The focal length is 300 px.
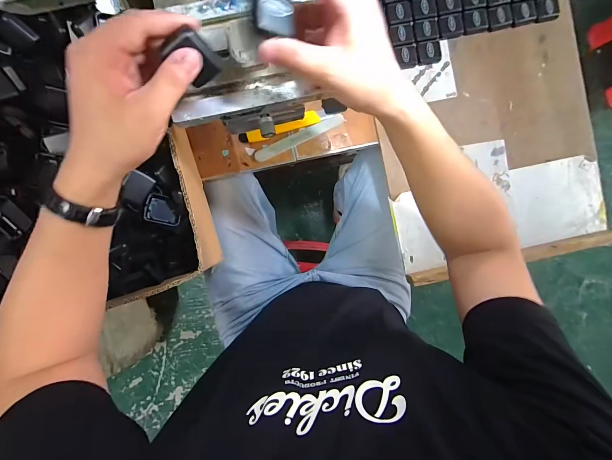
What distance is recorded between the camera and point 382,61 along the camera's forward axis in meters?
0.27

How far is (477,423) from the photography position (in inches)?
8.84

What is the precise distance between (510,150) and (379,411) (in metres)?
0.53

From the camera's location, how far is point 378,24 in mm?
255

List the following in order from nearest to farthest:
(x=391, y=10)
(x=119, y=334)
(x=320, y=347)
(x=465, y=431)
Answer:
(x=465, y=431) < (x=320, y=347) < (x=391, y=10) < (x=119, y=334)

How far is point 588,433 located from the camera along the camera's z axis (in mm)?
202

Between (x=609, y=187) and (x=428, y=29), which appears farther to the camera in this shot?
(x=609, y=187)

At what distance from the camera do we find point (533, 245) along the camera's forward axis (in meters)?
0.56

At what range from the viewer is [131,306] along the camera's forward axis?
0.99m

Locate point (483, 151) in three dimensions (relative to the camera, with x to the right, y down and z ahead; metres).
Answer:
(0.334, -0.148, 0.553)

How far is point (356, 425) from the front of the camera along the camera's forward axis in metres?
0.24

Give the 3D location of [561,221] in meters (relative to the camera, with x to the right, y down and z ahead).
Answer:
(0.490, -0.016, 0.562)

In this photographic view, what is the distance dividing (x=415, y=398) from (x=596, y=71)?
175.2cm

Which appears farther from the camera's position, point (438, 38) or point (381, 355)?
point (438, 38)

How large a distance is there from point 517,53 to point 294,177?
2.641ft

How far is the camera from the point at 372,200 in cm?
65.1

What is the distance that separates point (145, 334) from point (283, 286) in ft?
2.39

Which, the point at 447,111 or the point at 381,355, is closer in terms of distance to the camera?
the point at 381,355

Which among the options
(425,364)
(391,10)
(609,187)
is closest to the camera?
(425,364)

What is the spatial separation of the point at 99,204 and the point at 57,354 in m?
0.16

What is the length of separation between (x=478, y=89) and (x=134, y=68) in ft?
1.86

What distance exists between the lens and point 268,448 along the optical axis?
0.23m

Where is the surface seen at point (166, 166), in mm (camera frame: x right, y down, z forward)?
(-201, -92, 430)
